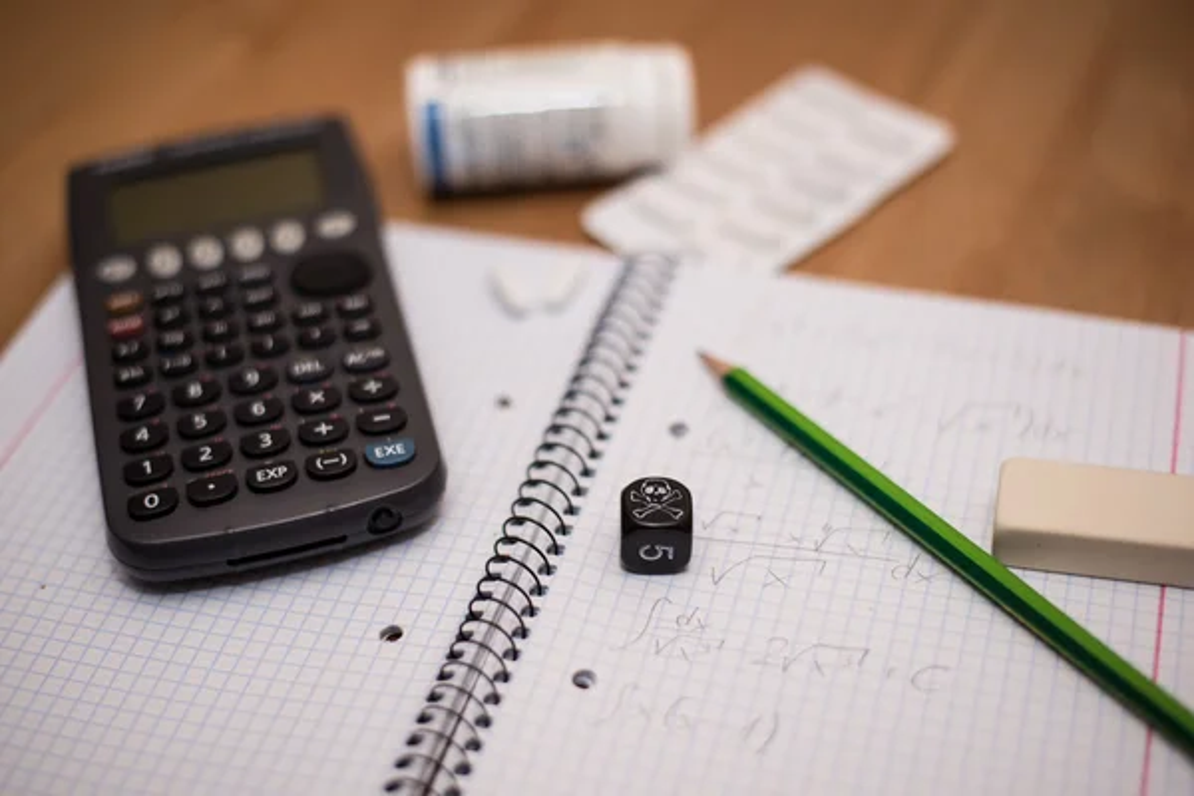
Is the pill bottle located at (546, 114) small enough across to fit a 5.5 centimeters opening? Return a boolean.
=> True
